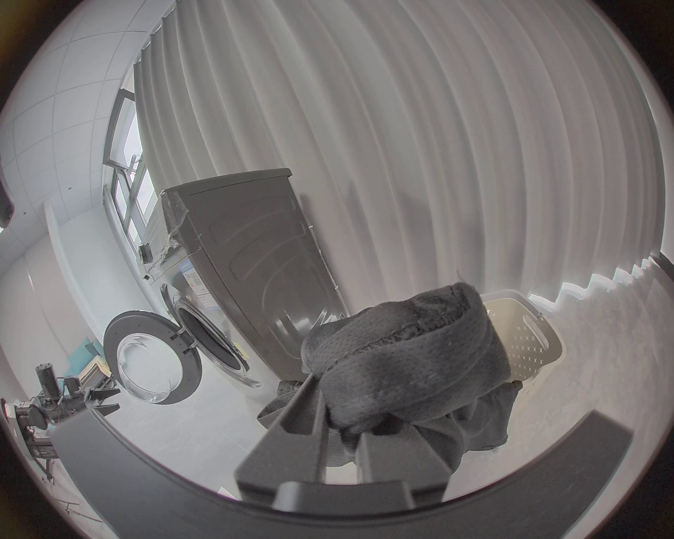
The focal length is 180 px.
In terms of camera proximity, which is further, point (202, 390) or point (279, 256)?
point (202, 390)

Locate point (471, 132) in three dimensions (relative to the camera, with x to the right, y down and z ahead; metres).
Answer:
(0.418, -0.428, 0.404)

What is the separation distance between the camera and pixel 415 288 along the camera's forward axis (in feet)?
2.793

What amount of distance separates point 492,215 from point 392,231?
390mm

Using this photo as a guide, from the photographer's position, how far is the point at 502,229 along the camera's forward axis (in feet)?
1.783

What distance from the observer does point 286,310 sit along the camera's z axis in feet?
1.467

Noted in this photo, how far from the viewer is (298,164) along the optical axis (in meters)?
0.653

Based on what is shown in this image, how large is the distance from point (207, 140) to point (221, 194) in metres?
0.727

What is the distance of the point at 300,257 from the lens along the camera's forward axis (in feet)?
1.763

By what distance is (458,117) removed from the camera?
1.331 feet

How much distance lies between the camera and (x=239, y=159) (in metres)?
0.729

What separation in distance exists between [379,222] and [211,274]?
58.9 centimetres

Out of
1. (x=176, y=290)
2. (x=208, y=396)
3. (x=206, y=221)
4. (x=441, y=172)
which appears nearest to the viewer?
(x=206, y=221)

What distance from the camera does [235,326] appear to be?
0.321 meters

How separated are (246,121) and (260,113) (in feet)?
0.280

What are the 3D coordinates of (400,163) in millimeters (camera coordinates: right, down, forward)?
(225, -378, 579)

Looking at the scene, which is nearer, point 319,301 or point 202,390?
point 319,301

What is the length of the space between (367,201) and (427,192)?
21.6 cm

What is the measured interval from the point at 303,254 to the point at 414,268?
0.524m

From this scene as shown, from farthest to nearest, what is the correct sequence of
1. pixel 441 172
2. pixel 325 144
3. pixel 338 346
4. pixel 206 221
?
pixel 325 144 → pixel 441 172 → pixel 206 221 → pixel 338 346

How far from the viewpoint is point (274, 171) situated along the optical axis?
48.3 centimetres

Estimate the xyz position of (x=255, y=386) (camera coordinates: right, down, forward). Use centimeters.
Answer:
(-28.2, 40.3, 52.7)

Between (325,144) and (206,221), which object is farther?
(325,144)
